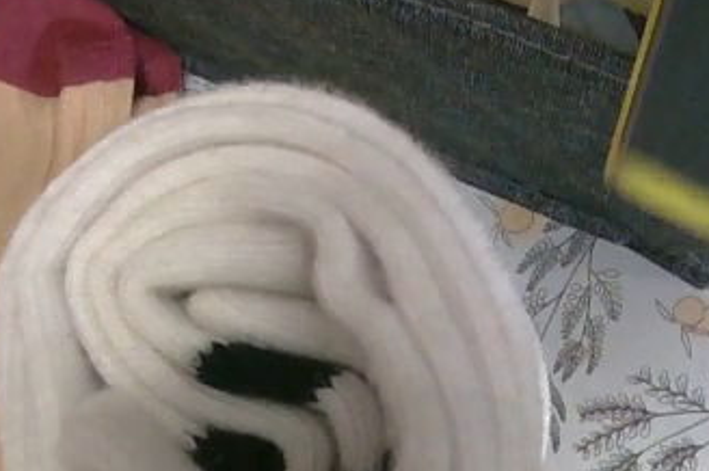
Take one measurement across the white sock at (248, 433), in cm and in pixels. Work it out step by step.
True size ≈ 4.0 cm
Opposite edges: (1, 433), (543, 433)
Size in pixels = 543 − 1 = 542 px
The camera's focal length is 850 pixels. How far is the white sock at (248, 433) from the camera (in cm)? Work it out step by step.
Depth = focal length × true size ÷ size in pixels = 850 × 4.0 ÷ 542 = 6.3 cm
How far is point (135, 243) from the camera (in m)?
0.06
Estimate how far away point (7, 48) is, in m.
0.30
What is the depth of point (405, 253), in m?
0.06
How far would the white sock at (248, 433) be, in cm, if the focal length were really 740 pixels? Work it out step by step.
Depth = focal length × true size ÷ size in pixels = 740 × 4.0 ÷ 542 = 5.5 cm
